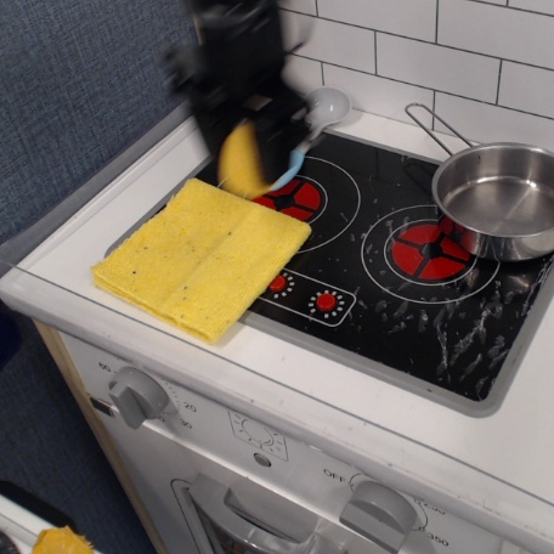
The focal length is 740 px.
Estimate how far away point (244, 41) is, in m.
0.394
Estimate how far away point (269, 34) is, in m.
0.409
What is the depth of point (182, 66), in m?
0.432
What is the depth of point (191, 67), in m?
0.429
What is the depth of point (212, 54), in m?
0.405
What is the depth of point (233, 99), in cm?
43.9
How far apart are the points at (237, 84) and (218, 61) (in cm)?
1.6
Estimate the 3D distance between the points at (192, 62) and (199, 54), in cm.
1.0
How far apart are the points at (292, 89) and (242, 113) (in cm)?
3.9
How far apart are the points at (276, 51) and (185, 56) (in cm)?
5.8
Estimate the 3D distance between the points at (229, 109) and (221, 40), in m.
0.053
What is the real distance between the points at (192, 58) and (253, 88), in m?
0.049
